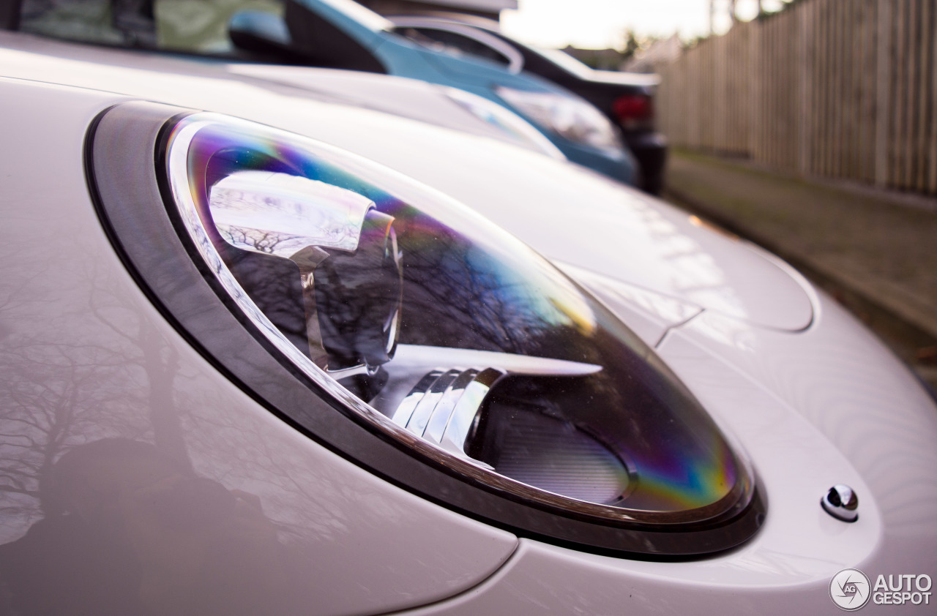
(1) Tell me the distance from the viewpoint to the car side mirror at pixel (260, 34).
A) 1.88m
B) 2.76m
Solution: B)
